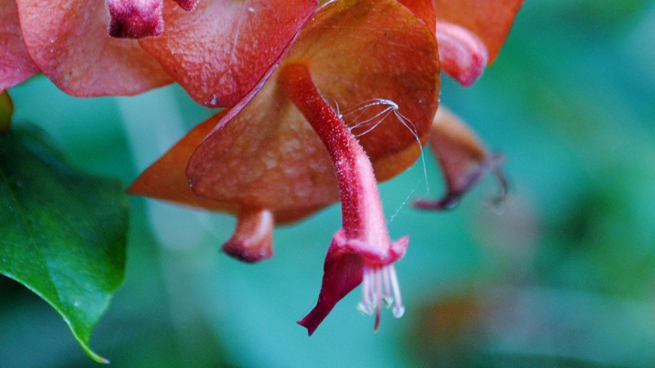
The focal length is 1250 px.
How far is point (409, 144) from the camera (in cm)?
11.5
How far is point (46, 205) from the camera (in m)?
0.121
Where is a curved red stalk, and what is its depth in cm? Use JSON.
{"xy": [358, 212], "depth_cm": 10.3}
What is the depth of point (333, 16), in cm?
10.8
